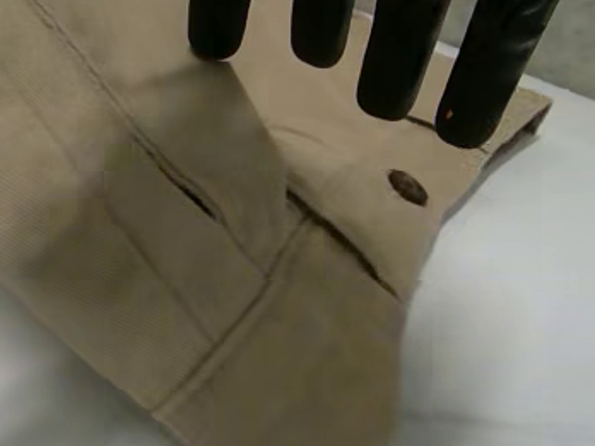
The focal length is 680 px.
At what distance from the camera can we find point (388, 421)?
0.589 feet

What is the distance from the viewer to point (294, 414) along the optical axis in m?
0.17

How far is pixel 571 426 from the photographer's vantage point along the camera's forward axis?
202 millimetres

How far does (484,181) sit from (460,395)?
17.3 centimetres

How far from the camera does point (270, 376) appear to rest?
173 mm

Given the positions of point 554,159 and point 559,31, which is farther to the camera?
point 559,31

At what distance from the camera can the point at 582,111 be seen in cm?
56.3

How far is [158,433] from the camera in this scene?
152 millimetres

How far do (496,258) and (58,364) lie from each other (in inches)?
7.27

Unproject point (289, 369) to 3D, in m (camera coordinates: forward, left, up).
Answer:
(0.178, 0.002, -0.039)

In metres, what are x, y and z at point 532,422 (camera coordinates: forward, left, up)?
(0.198, -0.066, -0.057)

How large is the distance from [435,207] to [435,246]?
22mm

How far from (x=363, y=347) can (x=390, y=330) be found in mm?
17

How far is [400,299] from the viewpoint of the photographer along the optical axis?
0.746 ft

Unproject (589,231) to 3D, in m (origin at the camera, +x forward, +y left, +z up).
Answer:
(0.331, -0.134, -0.004)

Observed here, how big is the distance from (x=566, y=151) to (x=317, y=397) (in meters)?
0.33

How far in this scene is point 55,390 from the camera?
0.15 m

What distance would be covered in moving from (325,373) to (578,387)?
0.09m

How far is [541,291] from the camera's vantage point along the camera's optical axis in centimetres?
26.7
